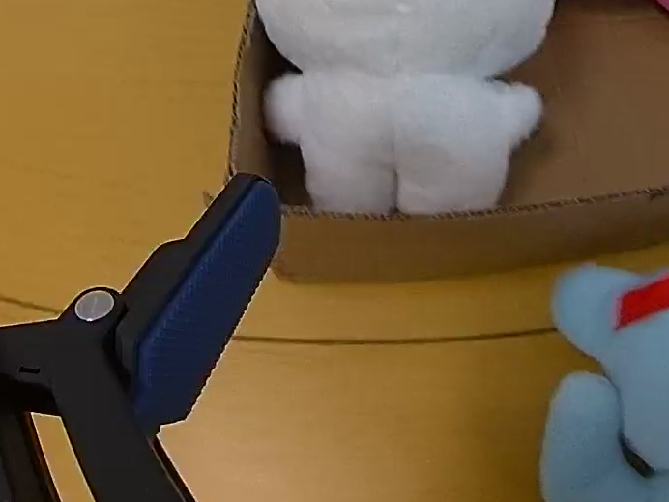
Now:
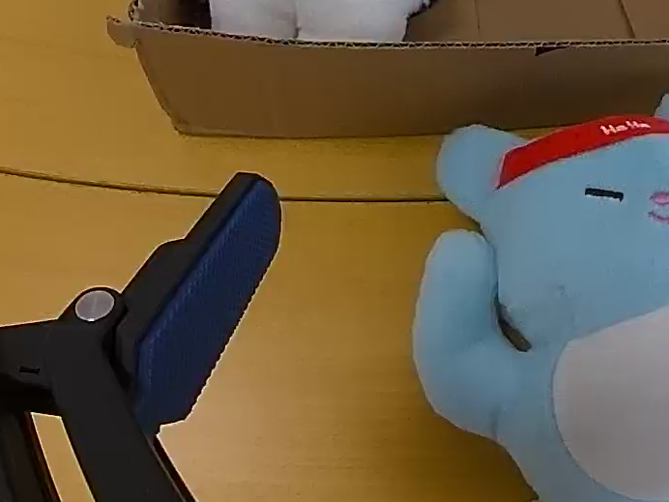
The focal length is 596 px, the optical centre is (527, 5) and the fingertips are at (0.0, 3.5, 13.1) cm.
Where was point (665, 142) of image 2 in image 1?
out of view
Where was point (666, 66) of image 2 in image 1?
out of view
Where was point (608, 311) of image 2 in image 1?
out of view
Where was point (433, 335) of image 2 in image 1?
[561, 470]
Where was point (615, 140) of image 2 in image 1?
out of view
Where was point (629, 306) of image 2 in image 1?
out of view
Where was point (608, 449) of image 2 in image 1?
out of view
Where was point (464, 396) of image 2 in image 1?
out of view
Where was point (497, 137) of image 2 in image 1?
[612, 277]
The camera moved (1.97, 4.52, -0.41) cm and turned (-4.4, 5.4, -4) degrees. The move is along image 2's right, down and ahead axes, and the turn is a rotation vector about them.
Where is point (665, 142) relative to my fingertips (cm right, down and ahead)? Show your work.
Match in image 1: out of view, so can't triangulate
Estimated depth ≈ 22.8 cm
Right of the camera ≈ 5.5 cm
Down from the camera ≈ 5.4 cm
Offset = (right, down, depth) - fingertips = (5.5, 5.4, 22.8) - (0.0, 3.5, 13.1) = (5.5, 1.9, 9.7) cm
Would the fingertips close on that exact spot? no
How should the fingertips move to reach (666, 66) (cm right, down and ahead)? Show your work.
Match in image 1: out of view, so can't triangulate
Estimated depth ≈ 28.8 cm
Right of the camera ≈ 6.9 cm
Down from the camera ≈ 3.0 cm
Offset = (right, down, depth) - fingertips = (6.9, 3.0, 28.8) - (0.0, 3.5, 13.1) = (6.9, -0.5, 15.7) cm
Would the fingertips close on that exact spot? no
